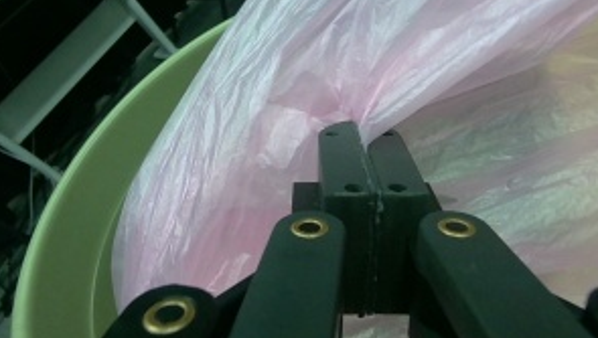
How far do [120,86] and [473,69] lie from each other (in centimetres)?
224.9

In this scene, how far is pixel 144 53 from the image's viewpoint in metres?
2.196

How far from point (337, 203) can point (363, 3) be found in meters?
0.079

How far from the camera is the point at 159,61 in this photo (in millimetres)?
2124

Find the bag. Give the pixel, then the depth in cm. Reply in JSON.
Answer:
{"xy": [499, 23], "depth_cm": 11.3}

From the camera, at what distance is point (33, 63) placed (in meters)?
1.796

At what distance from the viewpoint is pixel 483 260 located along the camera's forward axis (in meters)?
0.065

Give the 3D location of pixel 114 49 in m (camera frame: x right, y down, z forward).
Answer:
(-0.865, -0.564, 2.088)

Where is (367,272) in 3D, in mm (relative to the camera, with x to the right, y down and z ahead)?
(13, 20, 84)

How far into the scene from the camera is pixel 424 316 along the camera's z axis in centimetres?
7.5

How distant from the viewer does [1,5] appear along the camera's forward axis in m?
1.659

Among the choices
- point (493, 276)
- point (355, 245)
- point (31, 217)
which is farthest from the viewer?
point (31, 217)

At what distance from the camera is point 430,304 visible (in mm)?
74

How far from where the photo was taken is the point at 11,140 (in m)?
1.690

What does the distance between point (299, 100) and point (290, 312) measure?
0.069m

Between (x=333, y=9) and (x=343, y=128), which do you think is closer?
(x=343, y=128)

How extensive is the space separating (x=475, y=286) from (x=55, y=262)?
0.645 feet

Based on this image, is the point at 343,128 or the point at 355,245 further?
the point at 343,128
